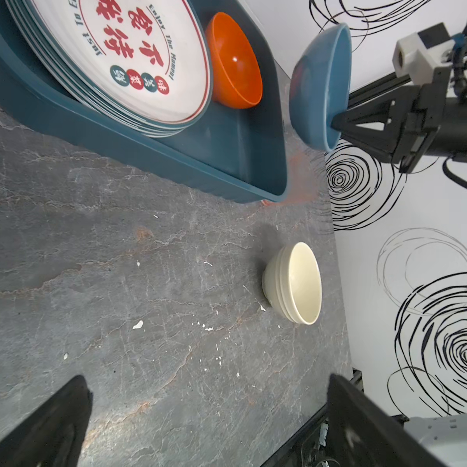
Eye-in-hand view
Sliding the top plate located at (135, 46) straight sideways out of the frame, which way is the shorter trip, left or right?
left
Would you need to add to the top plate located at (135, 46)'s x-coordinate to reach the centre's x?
yes
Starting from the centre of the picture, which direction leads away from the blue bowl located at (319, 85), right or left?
left
